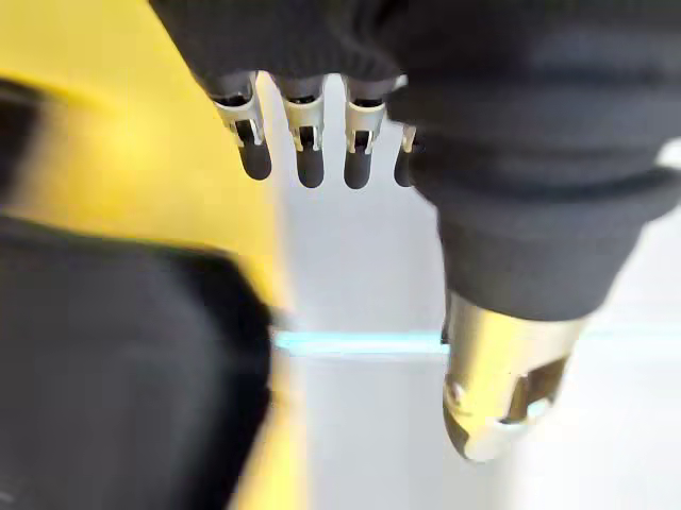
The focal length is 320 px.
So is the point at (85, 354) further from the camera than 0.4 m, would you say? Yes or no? no
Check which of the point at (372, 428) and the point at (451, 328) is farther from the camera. Probably the point at (372, 428).
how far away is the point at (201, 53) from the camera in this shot Approximately 0.079 m.
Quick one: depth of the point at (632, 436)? About 0.474 m from the camera.
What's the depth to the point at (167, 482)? Close to 0.201 m.
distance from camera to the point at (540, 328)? It's 0.065 m away.
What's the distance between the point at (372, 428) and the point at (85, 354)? About 0.467 m.
